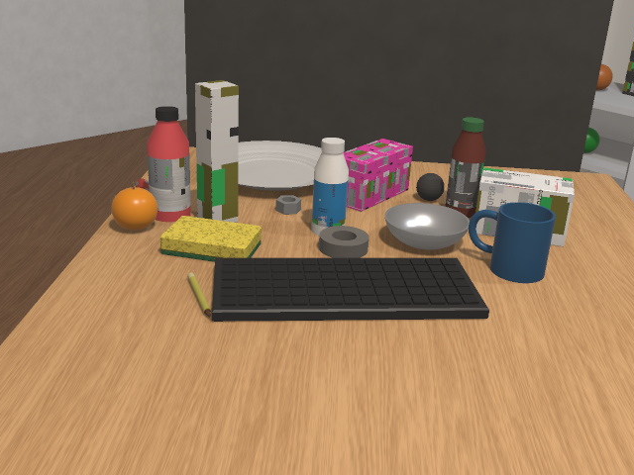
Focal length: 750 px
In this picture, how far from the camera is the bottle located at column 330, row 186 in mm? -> 976 mm
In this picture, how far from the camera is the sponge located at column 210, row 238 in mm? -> 922 mm
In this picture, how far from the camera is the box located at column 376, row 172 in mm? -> 1098 mm
